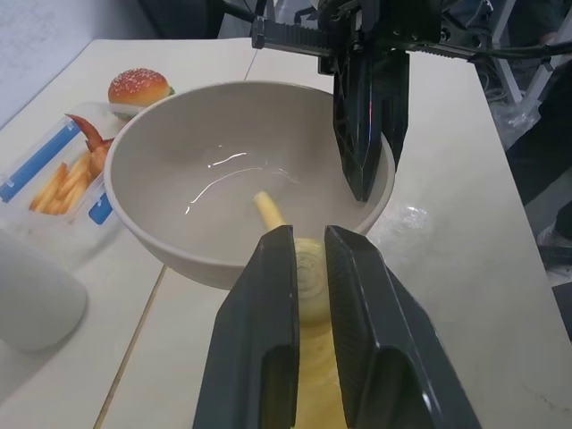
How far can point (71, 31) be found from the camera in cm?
70.0

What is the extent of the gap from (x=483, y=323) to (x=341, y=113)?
236mm

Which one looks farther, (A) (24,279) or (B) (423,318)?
(A) (24,279)

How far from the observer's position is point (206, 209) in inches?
7.70

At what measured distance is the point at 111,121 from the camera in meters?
0.466

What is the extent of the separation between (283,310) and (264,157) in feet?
0.547

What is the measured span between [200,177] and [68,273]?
0.203 metres

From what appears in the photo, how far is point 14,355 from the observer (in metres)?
0.302

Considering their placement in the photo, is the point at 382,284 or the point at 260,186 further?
the point at 260,186

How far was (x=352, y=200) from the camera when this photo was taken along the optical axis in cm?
18.0

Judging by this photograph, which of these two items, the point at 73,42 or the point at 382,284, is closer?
the point at 382,284

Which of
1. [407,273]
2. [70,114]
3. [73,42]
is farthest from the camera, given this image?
[73,42]

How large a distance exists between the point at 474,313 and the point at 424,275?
0.051m

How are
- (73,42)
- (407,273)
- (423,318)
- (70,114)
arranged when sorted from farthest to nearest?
1. (73,42)
2. (70,114)
3. (407,273)
4. (423,318)

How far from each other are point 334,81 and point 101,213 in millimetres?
282

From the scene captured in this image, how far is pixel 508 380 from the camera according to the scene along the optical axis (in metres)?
0.267

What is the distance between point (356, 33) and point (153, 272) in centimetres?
27.9

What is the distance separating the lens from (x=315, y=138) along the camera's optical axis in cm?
20.7

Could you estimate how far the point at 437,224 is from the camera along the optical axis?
36.2 cm

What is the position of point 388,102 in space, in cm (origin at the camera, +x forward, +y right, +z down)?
(16.9, 5.0, -5.5)

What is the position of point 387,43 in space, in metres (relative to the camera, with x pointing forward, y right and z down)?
(0.158, 0.046, -0.078)

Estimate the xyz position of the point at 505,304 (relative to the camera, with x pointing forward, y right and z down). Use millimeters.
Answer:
(304, 193, 77)

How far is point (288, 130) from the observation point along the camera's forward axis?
8.38 inches
